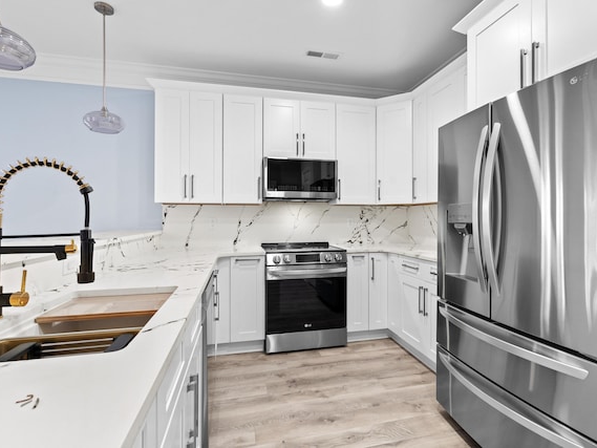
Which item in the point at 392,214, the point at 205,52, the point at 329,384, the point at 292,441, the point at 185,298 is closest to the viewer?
the point at 185,298

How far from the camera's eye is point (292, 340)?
299 cm

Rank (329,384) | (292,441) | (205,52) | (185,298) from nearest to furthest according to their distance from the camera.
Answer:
(185,298) < (292,441) < (329,384) < (205,52)

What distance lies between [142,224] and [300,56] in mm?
2263

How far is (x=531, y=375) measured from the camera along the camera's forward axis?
131 centimetres

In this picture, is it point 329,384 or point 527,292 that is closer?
point 527,292

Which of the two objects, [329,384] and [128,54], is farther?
[128,54]

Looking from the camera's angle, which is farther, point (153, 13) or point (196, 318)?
point (153, 13)

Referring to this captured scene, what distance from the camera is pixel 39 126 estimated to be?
327 centimetres

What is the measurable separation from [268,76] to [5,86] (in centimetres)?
243

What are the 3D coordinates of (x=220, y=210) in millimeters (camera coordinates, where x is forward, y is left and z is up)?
(3533, 808, 142)

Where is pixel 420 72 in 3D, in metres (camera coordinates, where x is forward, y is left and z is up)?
(3.39, -1.26, 1.56)

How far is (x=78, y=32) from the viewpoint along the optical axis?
2.80 metres

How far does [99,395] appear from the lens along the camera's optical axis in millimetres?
600

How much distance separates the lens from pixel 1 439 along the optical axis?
1.58 ft

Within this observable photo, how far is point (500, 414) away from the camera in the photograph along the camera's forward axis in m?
1.45

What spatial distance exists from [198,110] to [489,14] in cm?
240

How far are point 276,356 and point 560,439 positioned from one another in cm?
213

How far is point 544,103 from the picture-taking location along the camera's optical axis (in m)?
1.26

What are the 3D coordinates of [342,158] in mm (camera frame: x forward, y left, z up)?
(3394, -453, 664)

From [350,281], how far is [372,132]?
155cm

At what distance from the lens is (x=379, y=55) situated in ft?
9.93

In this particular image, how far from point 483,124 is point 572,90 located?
429 millimetres
